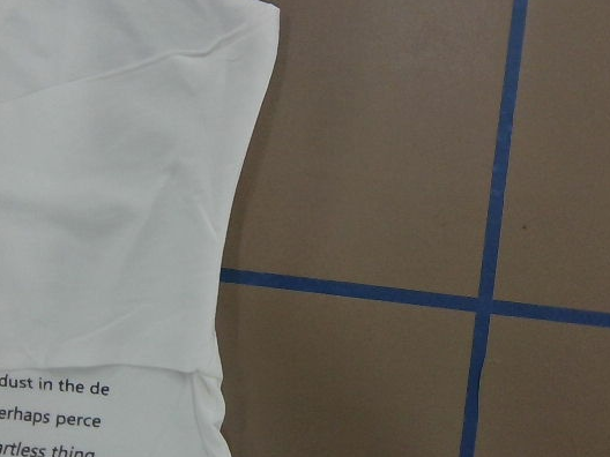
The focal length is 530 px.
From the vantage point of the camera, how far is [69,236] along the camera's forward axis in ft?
1.204

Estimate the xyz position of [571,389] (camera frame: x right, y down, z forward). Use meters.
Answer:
(0.183, 0.111, 0.372)

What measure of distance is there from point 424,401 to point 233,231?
17.7 cm

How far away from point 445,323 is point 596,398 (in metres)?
0.116

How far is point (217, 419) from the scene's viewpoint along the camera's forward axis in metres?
0.361

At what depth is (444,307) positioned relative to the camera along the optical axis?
37.2 centimetres

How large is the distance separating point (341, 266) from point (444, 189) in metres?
0.089

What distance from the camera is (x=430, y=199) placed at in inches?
14.69

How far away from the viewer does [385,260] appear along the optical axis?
372mm

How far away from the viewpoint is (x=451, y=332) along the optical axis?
37.2 centimetres

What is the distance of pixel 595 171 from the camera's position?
0.374 m

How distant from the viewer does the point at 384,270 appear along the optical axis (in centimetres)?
37.2

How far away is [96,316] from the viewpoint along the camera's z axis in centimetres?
36.5

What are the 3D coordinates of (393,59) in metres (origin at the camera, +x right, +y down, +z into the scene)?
(0.062, -0.118, 0.375)

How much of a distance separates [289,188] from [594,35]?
0.779 feet

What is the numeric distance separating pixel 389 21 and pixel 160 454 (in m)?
0.339

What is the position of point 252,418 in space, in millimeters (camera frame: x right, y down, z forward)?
(-37, 132, 370)

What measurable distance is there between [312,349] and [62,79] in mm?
258
